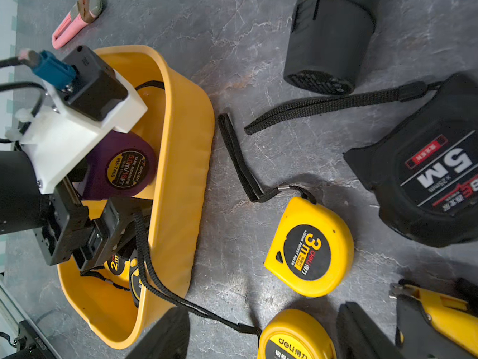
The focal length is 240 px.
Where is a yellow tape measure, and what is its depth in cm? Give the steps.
Location: (309, 259)
Endpoints: (295, 291), (329, 209)
Size in the image = √((329 - 295)² + (291 - 209)²) = 89 px
True size ≈ 5.8 cm
Distance = focal length × true size / size in the image = 240 × 5.8 / 89 = 15.6 cm
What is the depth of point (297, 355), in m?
0.168
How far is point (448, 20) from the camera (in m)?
0.146
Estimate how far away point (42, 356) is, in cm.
44.2
